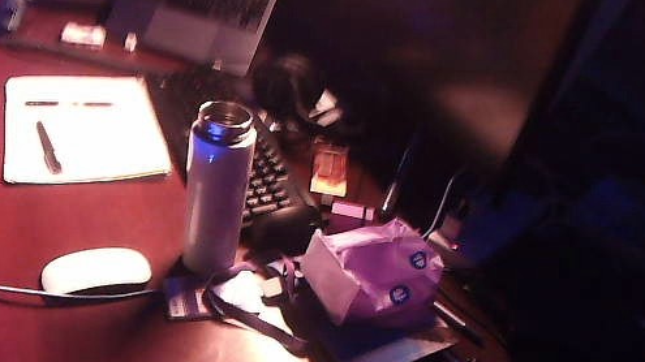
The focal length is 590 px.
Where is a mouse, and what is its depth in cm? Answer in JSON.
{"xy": [100, 270], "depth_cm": 65.7}
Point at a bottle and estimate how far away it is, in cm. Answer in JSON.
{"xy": [222, 137], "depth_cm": 58.7}
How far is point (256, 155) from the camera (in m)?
0.866
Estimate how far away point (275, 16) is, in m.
1.189
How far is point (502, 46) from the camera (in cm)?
66.4
